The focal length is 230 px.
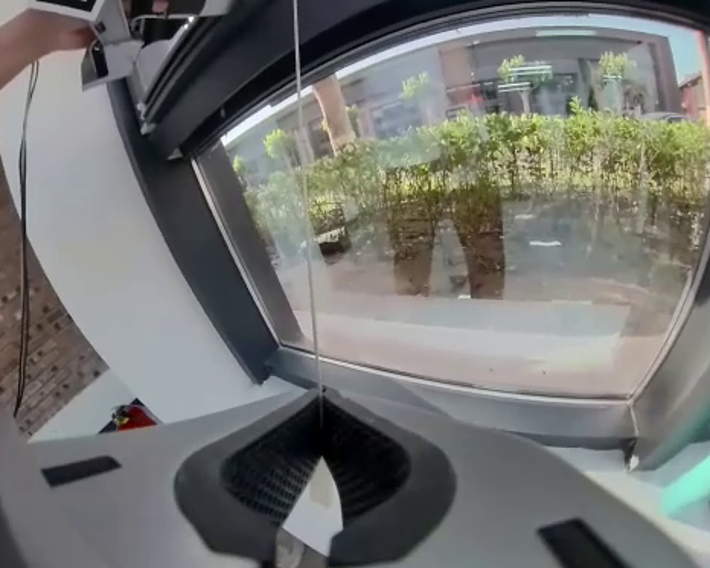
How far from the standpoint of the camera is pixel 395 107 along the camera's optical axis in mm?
273

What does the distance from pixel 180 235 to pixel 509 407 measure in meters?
0.739

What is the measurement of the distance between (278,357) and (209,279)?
288 mm

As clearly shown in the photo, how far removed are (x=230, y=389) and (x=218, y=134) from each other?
24.31 inches

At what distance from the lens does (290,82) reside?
9.39 inches

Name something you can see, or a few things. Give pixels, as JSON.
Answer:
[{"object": "thin cord", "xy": [303, 189]}]

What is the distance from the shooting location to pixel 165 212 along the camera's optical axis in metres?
0.365

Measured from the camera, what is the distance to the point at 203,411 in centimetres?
47.2

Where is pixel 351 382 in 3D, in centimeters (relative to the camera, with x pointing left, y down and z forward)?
(0.6, 22.9, 51.2)

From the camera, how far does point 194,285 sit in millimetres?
445

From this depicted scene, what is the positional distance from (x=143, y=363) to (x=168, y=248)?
25.6 centimetres

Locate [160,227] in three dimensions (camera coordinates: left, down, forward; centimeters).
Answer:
(39.9, -11.7, 37.1)

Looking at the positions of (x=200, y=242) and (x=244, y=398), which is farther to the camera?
(x=244, y=398)

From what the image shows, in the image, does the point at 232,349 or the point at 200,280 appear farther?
the point at 232,349

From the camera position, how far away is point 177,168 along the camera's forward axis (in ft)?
1.206

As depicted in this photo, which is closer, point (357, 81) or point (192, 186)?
point (357, 81)

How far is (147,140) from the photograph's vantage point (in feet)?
0.979

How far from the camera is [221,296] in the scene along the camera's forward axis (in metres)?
0.499
